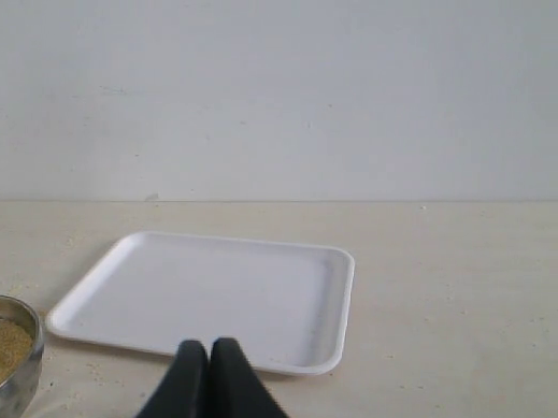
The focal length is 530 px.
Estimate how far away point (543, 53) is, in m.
0.555
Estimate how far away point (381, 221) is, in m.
0.623
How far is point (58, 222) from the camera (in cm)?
68.7
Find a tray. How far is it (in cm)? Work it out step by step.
Pixel: (165, 289)
Edge pixels: (80, 281), (347, 315)
Apparent span = sqrt((347 - 80)^2 + (315 - 281)^2) = 269 px
Physical span ≈ 26.1 cm
Depth = focal length * physical span / apparent span = 530 * 26.1 / 269 = 51.4 cm
